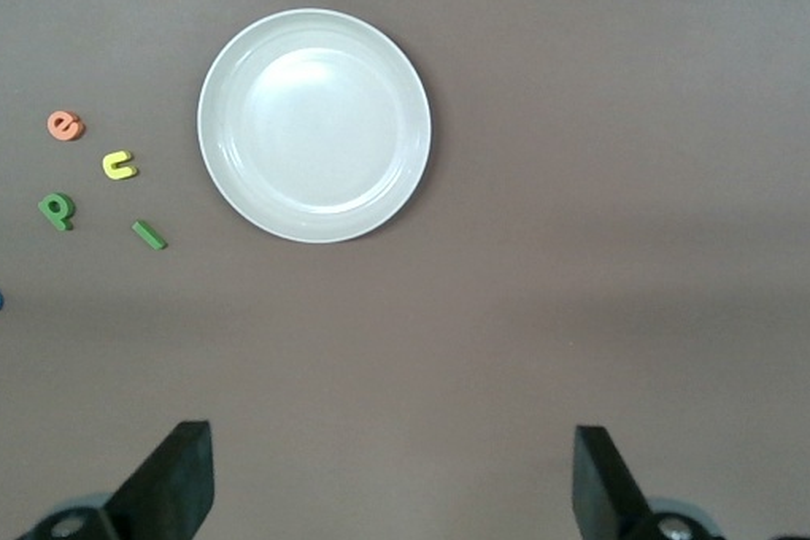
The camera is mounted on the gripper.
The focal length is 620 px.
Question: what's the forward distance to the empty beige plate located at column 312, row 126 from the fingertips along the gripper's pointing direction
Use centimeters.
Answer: Roughly 39.4 cm ahead of the tips.

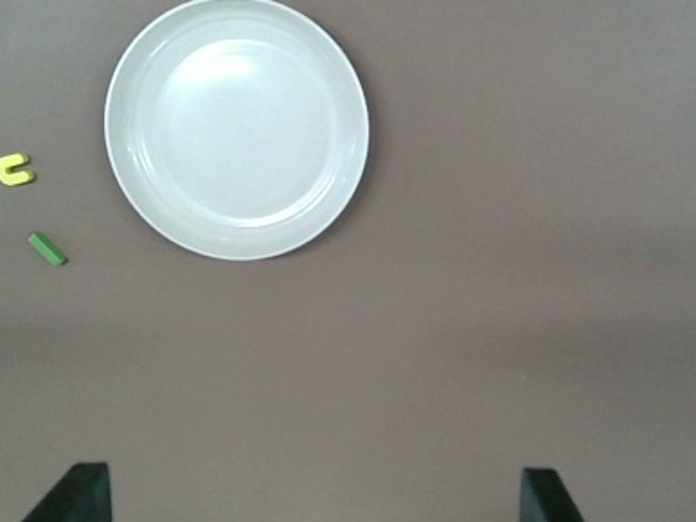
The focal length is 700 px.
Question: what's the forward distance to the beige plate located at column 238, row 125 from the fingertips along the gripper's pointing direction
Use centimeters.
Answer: Roughly 39.3 cm ahead of the tips.

